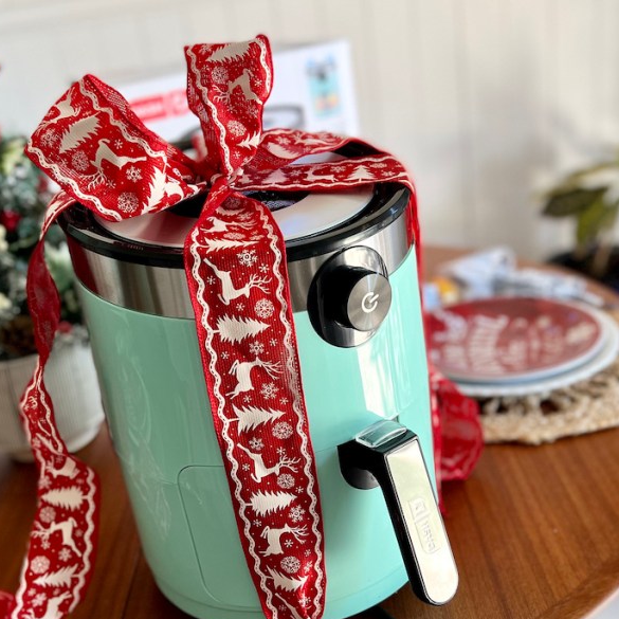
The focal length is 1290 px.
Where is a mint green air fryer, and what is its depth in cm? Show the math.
Location: (335, 385)
Endpoints: (182, 203), (367, 606)
Span in the image = √((367 − 182)² + (606 − 203)²) = 443 px
Physical span ≈ 28.8 cm
Depth = focal length × physical span / span in the image = 1290 × 28.8 / 443 = 83.9 cm
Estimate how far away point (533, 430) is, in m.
1.091
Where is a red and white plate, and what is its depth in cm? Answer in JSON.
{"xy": [522, 345], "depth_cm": 118.5}
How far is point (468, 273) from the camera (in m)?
1.393
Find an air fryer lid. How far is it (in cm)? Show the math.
Location: (162, 238)
Endpoints: (74, 265), (405, 222)
Span in the image = √((405 − 74)² + (265 − 222)²) = 334 px
Physical span ≈ 21.2 cm
Depth = focal length × physical span / span in the image = 1290 × 21.2 / 334 = 81.9 cm
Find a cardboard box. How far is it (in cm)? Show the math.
Location: (288, 105)
Endpoints: (133, 107), (352, 86)
Span in the image = √((352 − 133)² + (107 − 86)²) = 220 px
Physical span ≈ 23.1 cm
Depth = focal length × physical span / span in the image = 1290 × 23.1 / 220 = 135.5 cm
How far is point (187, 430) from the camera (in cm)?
84.0
